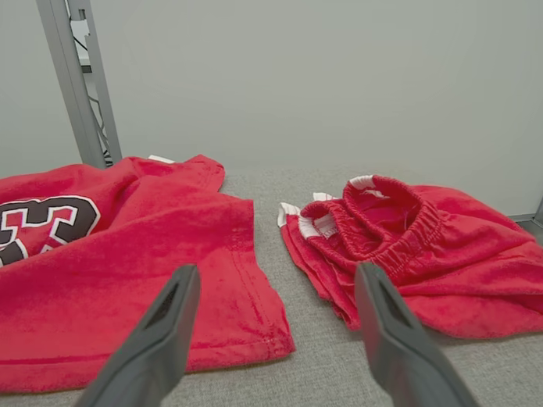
Q1. Depth reading at the spot at (208, 170)?
A1. That's 0.382 metres.

Q2. The spot at (313, 314) to the spot at (208, 170), how far?
A2. My estimate is 0.201 metres.

Q3. Report the depth value at the spot at (420, 225).
A3. That's 0.225 metres.

